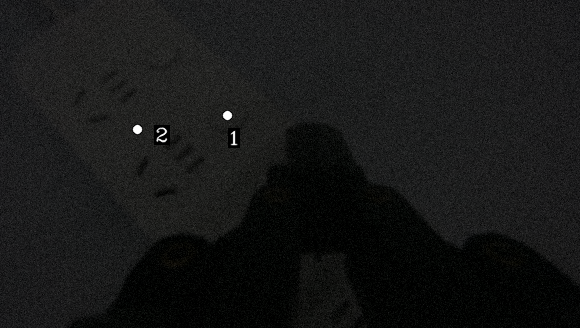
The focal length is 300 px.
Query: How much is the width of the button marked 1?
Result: 0.5 in
